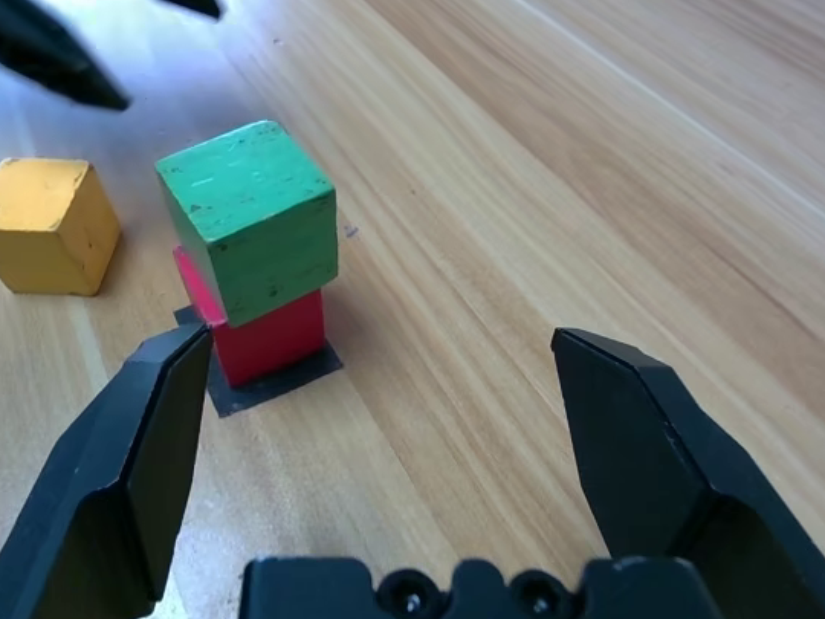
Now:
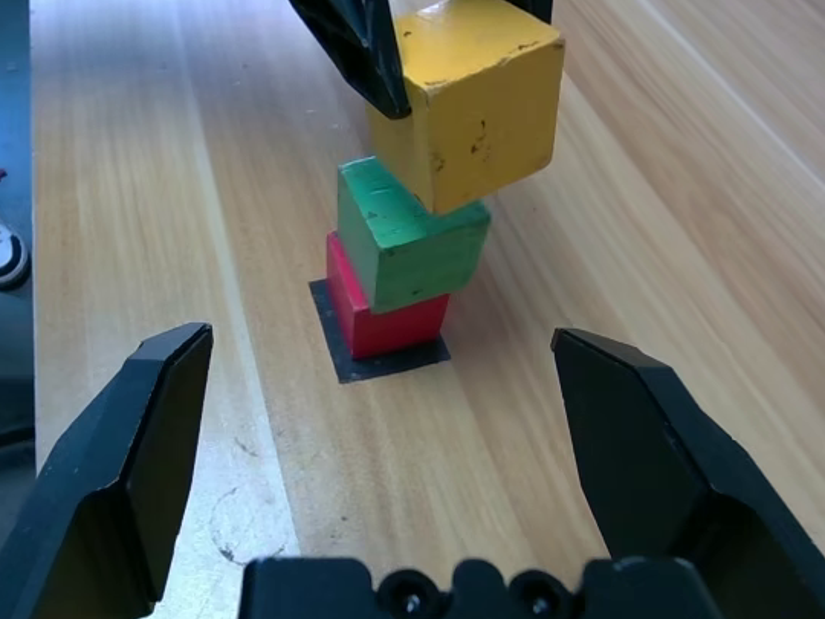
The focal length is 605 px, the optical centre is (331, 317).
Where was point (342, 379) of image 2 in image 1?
[223, 413]
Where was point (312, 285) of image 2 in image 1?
[178, 314]
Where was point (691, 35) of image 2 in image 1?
[542, 5]
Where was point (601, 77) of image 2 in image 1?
[461, 55]
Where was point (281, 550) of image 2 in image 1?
out of view
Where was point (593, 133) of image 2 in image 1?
[462, 109]
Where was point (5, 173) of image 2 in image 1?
out of view
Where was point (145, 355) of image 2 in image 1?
on the gripper
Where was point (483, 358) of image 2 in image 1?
[379, 359]
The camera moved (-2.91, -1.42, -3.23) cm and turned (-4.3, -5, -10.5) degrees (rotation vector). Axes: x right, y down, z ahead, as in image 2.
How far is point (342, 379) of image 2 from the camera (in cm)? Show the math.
In image 1: (223, 413)
Lens distortion: small
With the camera's turn undone = (223, 413) rotated by (4.3, 5, 10.5) degrees = (266, 350)
Shift in x = 266 − 342 = -76 px
Pixels from centre = 266 − 331 = -65 px
Depth = (focal length × move right − pixels from centre × move ahead) / shift = (605 × (-2.91) − (-65) × (-3.23)) / (-76) = (-1760.55 − 209.95) / (-76) = -1970.5 / (-76) = 25.9 cm
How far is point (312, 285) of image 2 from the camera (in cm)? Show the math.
In image 1: (178, 314)
Lens distortion: small
With the camera's turn undone = (178, 314) rotated by (4.3, 5, 10.5) degrees = (239, 246)
Shift in x = 239 − 312 = -73 px
Pixels from centre = 239 − 331 = -92 px
Depth = (focal length × move right − pixels from centre × move ahead) / shift = (605 × (-2.91) − (-92) × (-3.23)) / (-73) = (-1760.55 − 297.16) / (-73) = -2057.71 / (-73) = 28.2 cm
